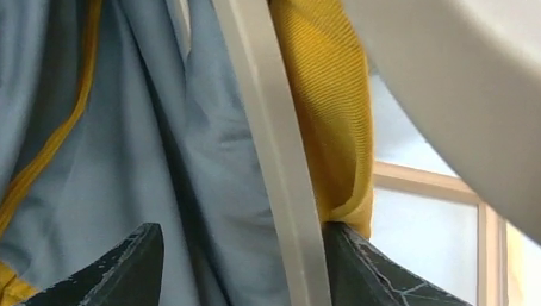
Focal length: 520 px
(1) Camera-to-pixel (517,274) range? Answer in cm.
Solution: roughly 41.3 centimeters
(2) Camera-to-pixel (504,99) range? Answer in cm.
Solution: roughly 6.9 centimeters
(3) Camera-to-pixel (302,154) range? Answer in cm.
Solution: roughly 12.4 centimeters
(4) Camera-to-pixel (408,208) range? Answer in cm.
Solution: roughly 45.0 centimeters
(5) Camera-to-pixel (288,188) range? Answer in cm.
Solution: roughly 12.4 centimeters
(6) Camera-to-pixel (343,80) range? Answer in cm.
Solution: roughly 11.5 centimeters
